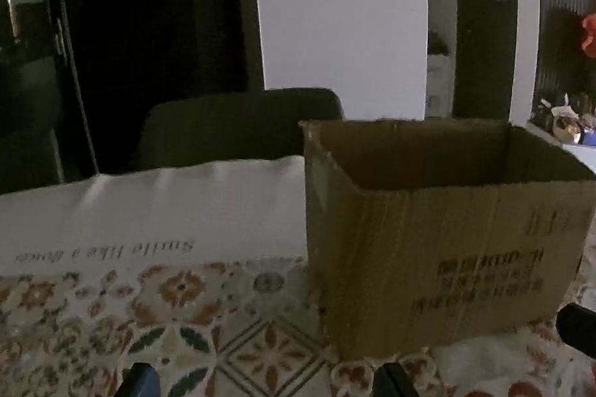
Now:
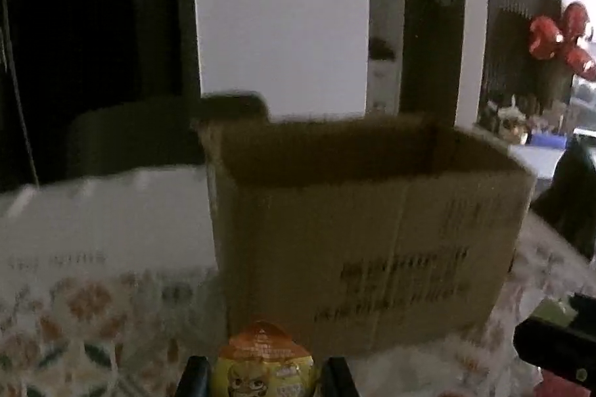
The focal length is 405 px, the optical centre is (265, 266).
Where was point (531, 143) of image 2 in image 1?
[584, 142]
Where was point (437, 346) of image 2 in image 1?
[511, 337]
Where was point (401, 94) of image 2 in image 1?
[455, 89]
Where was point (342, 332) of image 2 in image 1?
[432, 322]
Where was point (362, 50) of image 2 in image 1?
[422, 46]
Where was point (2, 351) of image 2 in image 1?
[93, 334]
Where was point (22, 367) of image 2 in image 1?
[116, 350]
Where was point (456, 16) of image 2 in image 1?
[508, 12]
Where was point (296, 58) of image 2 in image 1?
[357, 53]
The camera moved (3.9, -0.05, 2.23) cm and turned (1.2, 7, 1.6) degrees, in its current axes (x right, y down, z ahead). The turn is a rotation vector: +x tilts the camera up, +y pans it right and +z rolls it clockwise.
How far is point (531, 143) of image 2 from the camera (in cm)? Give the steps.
Same point in image 1: (584, 142)
Lens distortion: too large to triangulate
Depth by eye ≈ 188.0 cm
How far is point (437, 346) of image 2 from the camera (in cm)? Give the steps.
Same point in image 1: (511, 337)
Lens distortion: too large to triangulate
Depth by eye ≈ 31.2 cm
